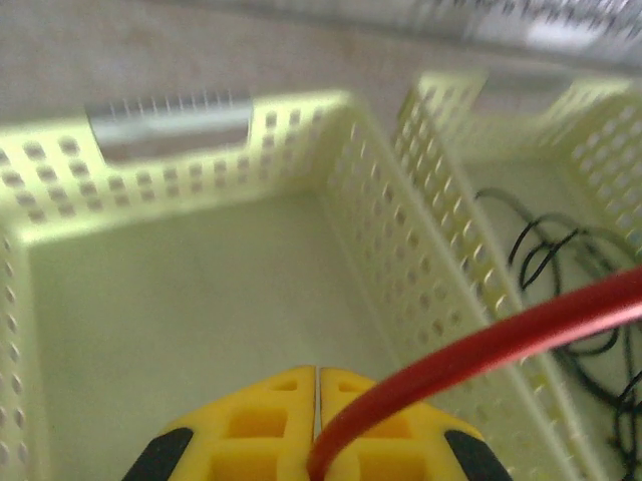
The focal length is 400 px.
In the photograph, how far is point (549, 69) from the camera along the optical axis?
462mm

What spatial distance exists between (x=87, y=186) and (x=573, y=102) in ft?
1.174

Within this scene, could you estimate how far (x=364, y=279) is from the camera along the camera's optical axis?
0.861 ft

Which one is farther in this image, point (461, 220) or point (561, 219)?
point (561, 219)

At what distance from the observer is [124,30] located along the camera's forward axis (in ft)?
1.089

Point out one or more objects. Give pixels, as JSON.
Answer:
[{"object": "red cable", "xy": [482, 351]}]

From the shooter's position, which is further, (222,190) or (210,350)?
(222,190)

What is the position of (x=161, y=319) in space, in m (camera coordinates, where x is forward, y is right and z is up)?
(0.226, -0.088, -0.043)

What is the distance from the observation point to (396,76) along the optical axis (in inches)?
15.23

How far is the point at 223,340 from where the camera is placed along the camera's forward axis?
0.750 feet

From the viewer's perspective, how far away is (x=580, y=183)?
0.353 meters

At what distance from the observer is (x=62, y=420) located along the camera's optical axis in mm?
192

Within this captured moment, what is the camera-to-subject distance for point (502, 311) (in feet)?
0.654

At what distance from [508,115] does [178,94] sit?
10.29 inches

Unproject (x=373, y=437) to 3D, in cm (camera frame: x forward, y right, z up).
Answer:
(6.8, 1.0, -3.4)

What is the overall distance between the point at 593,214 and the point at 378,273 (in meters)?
0.231

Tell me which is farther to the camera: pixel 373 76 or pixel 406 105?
pixel 373 76

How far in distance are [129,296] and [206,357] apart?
0.189ft
